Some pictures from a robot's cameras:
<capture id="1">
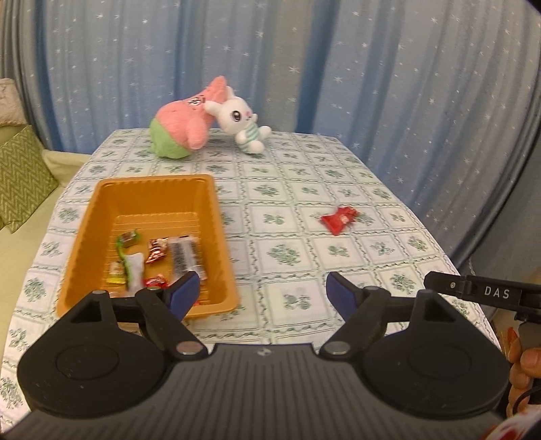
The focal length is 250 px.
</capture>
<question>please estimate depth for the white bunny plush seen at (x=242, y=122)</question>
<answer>23.7 inches.</answer>
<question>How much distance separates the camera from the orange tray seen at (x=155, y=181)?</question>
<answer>16.2 inches.</answer>
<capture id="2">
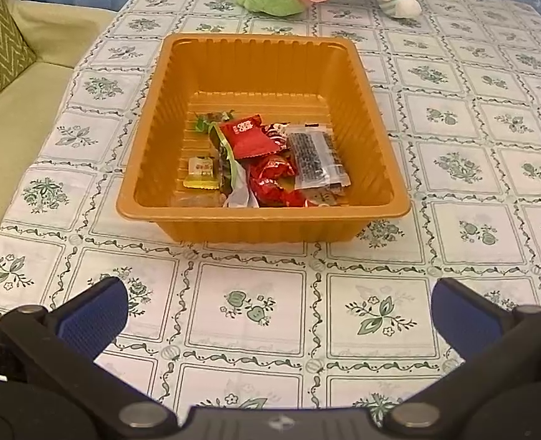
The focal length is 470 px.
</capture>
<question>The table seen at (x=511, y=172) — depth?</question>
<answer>17.9 inches.</answer>
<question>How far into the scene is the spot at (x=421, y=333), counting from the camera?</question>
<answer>13.2 inches.</answer>
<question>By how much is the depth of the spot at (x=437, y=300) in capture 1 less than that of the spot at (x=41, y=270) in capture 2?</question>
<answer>10.9 inches.</answer>
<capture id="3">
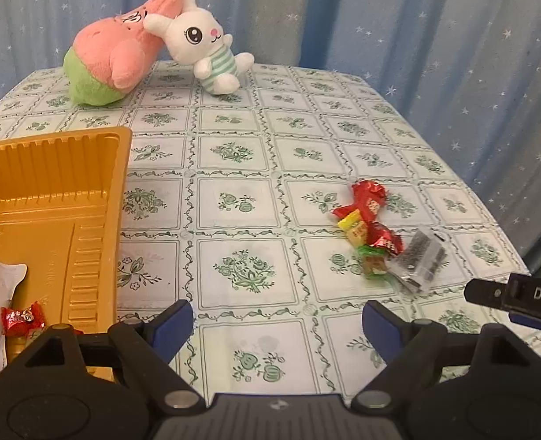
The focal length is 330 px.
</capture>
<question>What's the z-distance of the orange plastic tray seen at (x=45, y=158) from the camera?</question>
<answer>11.3 inches.</answer>
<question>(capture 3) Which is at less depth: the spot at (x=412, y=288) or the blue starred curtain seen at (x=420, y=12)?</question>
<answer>The spot at (x=412, y=288).</answer>
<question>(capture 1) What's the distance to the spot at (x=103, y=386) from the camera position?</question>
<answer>1.5 inches.</answer>
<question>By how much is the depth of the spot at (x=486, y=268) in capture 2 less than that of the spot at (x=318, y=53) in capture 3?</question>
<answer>14.7 inches.</answer>
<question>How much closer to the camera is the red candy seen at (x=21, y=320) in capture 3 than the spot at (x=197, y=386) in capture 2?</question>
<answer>4.5 inches.</answer>
